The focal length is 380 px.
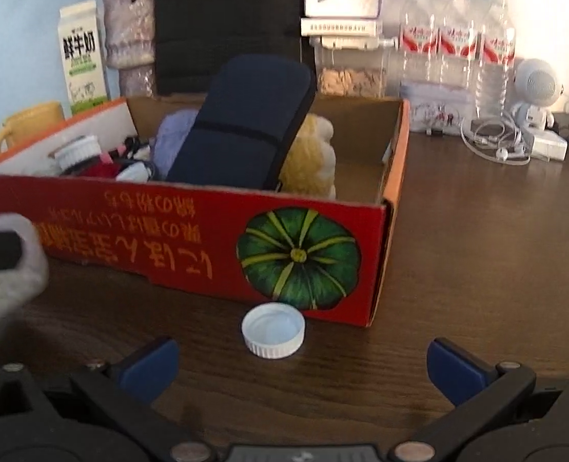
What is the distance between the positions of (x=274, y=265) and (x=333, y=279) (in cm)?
2.9

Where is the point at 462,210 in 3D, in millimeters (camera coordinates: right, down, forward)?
(148, -18, 294)

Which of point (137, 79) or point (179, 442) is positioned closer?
point (179, 442)

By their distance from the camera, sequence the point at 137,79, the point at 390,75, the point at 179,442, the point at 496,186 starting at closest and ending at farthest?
the point at 179,442 → the point at 496,186 → the point at 390,75 → the point at 137,79

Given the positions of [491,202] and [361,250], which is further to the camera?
[491,202]

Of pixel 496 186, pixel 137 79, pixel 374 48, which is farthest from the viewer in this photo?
pixel 137 79

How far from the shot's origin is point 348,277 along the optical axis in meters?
0.17

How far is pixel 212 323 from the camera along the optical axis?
0.640ft

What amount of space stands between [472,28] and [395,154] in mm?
456

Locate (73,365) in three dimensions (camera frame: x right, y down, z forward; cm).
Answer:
(-11.1, 6.8, 16.7)

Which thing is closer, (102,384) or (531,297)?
(102,384)

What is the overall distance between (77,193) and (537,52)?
0.67 meters

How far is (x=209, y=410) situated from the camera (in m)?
0.15

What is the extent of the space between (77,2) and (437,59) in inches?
30.47

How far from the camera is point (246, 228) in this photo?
17.3cm

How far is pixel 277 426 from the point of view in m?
0.14

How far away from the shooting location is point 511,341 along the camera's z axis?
170 mm

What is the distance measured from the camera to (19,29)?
74.2 cm

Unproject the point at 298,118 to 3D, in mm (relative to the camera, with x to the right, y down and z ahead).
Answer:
(8, -73, 239)

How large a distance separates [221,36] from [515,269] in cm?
51.5

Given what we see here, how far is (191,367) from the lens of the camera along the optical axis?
0.17 m

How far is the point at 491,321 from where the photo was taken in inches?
7.28
